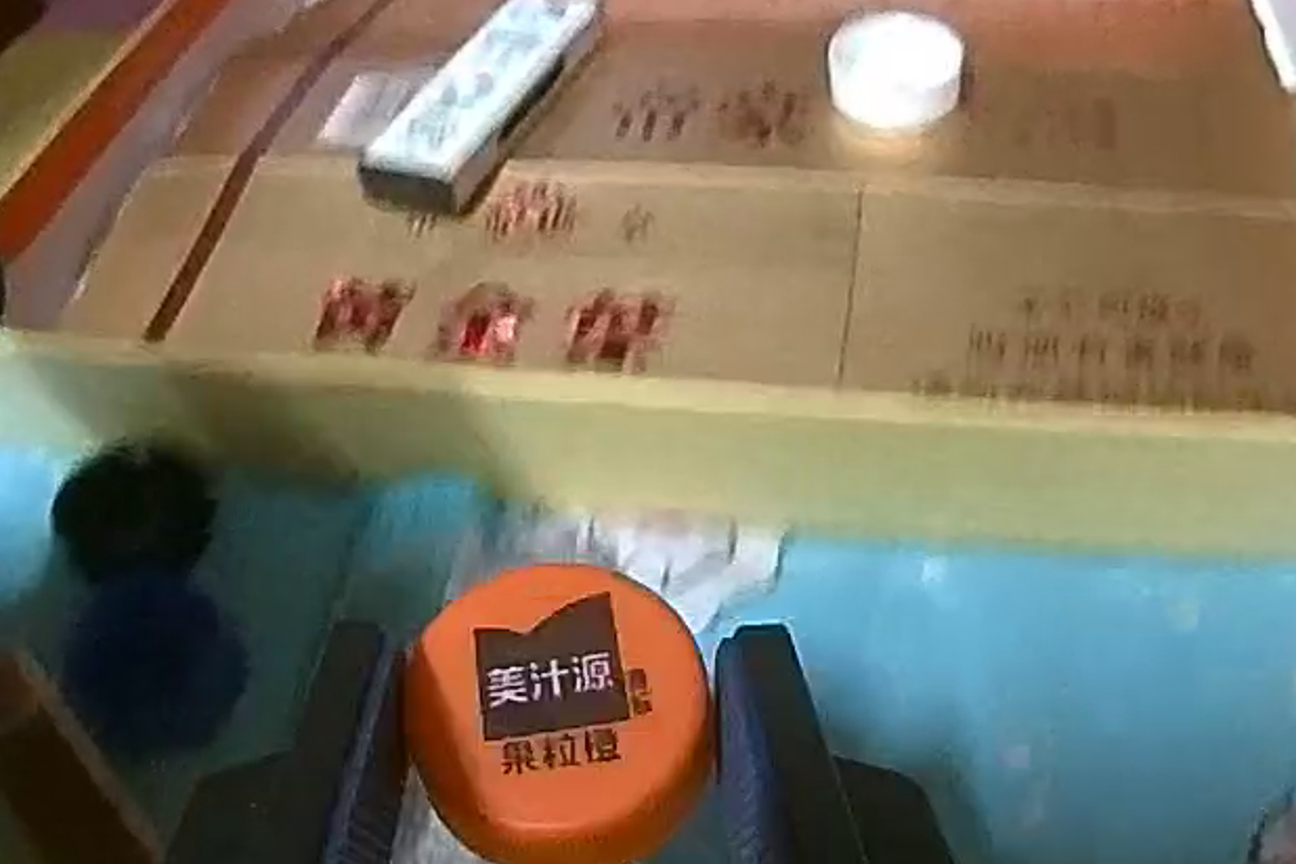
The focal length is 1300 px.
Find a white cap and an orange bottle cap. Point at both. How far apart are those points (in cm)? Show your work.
White cap: at (890, 66), depth ≈ 28.0 cm
Orange bottle cap: at (552, 690), depth ≈ 11.8 cm
Offset across the image ≈ 11.8 cm
Depth offset = 28.0 − 11.8 = 16.2 cm
Total distance = √(offset across the image² + depth offset²) = √(11.8² + 16.2²) = 20.0 cm
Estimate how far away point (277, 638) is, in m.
0.214
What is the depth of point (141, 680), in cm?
20.1
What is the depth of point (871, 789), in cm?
9.6
